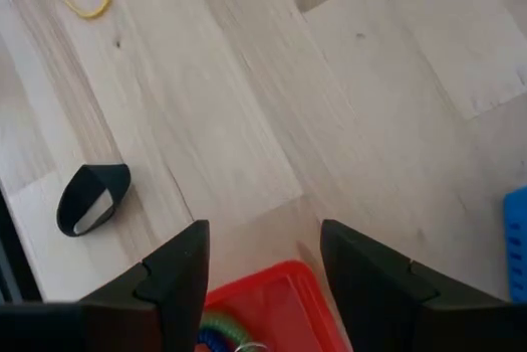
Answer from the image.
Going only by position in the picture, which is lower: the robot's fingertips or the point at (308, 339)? the point at (308, 339)
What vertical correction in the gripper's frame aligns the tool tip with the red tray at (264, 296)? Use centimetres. 7.4 centimetres down
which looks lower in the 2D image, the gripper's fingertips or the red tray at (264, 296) the red tray at (264, 296)
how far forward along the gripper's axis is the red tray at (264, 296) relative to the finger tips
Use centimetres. ~5.7 centimetres
